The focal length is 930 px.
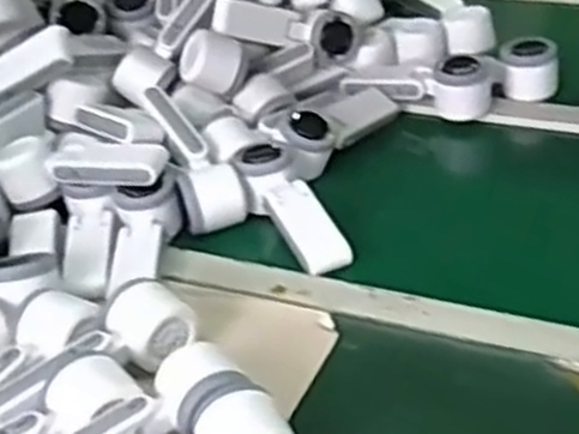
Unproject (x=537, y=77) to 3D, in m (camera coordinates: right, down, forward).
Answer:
(0.268, -0.151, 1.003)

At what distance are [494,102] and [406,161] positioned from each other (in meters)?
0.115

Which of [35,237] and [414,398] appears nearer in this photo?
[414,398]

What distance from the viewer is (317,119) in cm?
90.8

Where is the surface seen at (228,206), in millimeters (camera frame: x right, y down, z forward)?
(-56, -9, 864)

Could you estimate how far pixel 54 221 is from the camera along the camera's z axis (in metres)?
0.862

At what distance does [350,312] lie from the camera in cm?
74.3

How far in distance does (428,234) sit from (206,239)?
0.209 m

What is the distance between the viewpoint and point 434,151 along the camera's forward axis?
0.999 m

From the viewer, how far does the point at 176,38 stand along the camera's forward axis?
0.998 m

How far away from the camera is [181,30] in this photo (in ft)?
3.264

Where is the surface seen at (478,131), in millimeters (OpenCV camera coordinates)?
(208, -94, 1021)

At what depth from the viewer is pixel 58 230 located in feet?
2.780

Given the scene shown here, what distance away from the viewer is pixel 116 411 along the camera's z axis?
61.7cm

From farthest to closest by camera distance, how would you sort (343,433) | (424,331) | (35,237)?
(35,237)
(424,331)
(343,433)

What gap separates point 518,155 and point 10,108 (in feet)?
1.742

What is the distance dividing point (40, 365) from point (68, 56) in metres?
0.368

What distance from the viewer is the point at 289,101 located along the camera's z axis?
97.6cm

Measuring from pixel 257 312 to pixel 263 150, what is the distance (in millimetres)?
195

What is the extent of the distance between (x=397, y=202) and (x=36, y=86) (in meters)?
0.378

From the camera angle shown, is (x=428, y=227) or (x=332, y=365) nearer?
(x=332, y=365)

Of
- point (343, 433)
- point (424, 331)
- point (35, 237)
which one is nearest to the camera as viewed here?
point (343, 433)
